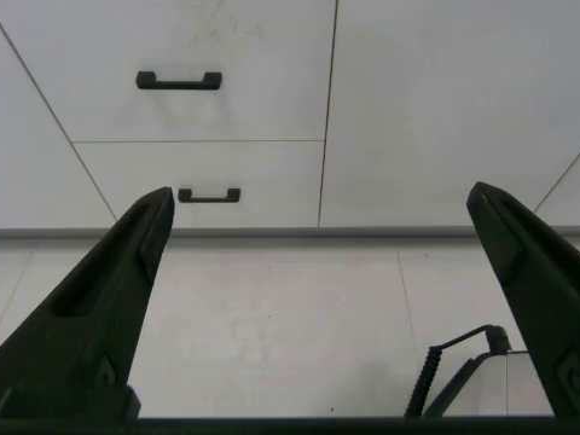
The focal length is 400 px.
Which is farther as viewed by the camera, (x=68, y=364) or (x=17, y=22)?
(x=17, y=22)

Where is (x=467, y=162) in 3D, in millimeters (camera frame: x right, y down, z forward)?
(270, -84, 595)

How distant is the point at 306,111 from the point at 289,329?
15.36 inches

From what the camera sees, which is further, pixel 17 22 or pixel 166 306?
pixel 166 306

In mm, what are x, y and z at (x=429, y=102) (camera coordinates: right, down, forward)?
(182, -151, 511)

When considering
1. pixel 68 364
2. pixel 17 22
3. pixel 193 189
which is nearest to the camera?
pixel 68 364

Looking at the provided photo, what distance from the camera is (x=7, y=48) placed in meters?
0.464

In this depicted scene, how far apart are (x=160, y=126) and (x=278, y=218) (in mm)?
256

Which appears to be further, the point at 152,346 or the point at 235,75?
the point at 152,346

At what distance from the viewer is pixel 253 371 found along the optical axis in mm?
660

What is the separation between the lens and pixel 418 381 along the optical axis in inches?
23.60

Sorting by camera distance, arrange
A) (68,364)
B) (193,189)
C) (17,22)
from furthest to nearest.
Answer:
(193,189)
(17,22)
(68,364)

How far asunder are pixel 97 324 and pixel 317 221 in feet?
2.094

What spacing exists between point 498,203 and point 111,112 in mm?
534

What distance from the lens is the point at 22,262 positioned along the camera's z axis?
31.75 inches

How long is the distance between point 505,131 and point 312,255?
41.5cm

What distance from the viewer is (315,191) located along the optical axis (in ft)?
2.122

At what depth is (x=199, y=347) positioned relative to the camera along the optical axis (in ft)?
2.257

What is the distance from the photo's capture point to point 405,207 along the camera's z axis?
2.229ft

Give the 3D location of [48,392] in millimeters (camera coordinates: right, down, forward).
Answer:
(-40, 29, 64)

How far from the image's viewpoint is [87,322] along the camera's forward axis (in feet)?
0.257

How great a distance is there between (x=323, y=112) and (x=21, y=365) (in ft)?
1.618

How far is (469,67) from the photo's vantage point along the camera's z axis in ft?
1.548
